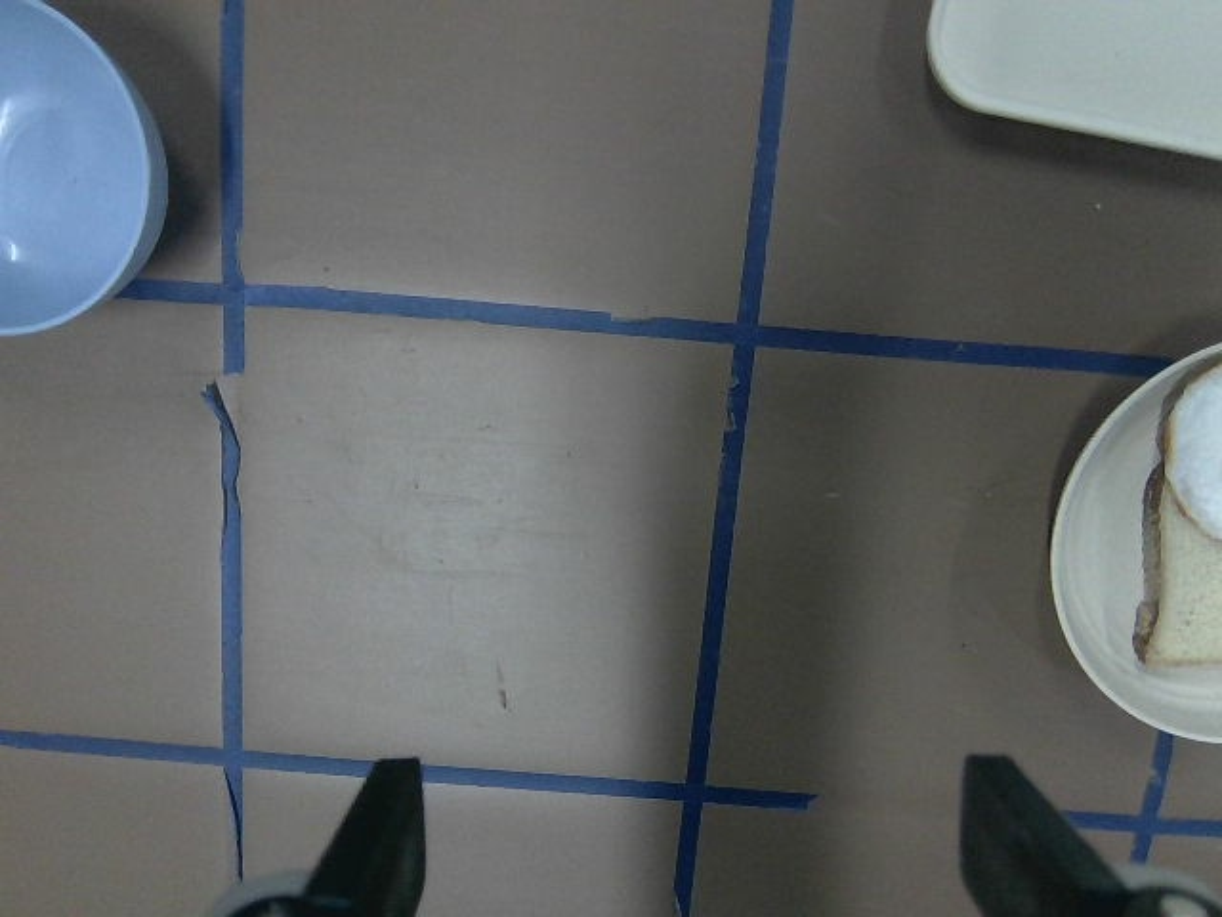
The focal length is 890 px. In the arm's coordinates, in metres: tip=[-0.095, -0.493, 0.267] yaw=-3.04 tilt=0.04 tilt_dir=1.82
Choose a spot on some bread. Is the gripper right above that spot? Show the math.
Bread: pixel (1177, 631)
Spot straight below the gripper: (642, 496)
Offset right in the picture ≈ 0.256 m
Offset up in the picture ≈ -0.068 m
Picture right, in the arm's axes = (cos(yaw), sin(yaw)) = (cos(-3.04), sin(-3.04)) = (-0.995, -0.101)
Picture up, in the arm's axes = (-sin(yaw), cos(yaw)) = (0.101, -0.995)
Move = offset right * picture right + offset up * picture up = 0.256 * (-0.995, -0.101) + (-0.068) * (0.101, -0.995) = (-0.262, 0.042) m
New position = tip + move = (-0.095, -0.493) + (-0.262, 0.042) = (-0.357, -0.451) m
Distance to move = sqrt((-0.262)^2 + 0.042^2) = 0.265 m
Lined up (within 0.02 m)? 0.265 >= 0.02, so no
